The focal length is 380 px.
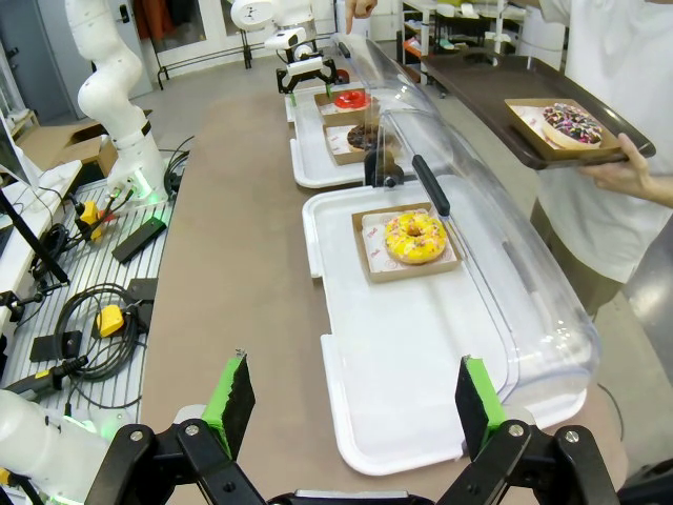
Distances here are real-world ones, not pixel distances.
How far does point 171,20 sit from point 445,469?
4362mm

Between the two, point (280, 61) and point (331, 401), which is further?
point (280, 61)

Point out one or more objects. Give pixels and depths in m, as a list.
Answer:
- floor (233, 81): 3.289 m
- yellow plug (108, 319): 0.672 m

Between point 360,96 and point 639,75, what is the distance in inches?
25.69

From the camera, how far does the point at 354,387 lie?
0.438 m

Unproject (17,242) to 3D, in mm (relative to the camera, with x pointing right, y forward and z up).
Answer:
(-936, 834, 54)

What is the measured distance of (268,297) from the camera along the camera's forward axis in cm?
54.5

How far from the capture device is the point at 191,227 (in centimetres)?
66.3

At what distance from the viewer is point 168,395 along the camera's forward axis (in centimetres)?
44.8

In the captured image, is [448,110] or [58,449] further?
[448,110]

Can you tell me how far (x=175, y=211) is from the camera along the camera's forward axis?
70.0cm

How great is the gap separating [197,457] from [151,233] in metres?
0.893

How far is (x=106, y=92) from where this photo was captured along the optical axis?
2.348 ft

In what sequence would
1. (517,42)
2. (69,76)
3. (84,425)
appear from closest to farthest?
1. (84,425)
2. (517,42)
3. (69,76)

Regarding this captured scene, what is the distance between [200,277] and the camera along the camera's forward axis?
58.1 centimetres

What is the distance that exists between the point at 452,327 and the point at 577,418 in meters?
0.206

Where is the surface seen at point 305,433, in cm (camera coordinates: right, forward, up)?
(-3.7, 40.8, -19.8)

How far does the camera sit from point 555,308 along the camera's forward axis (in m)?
0.305
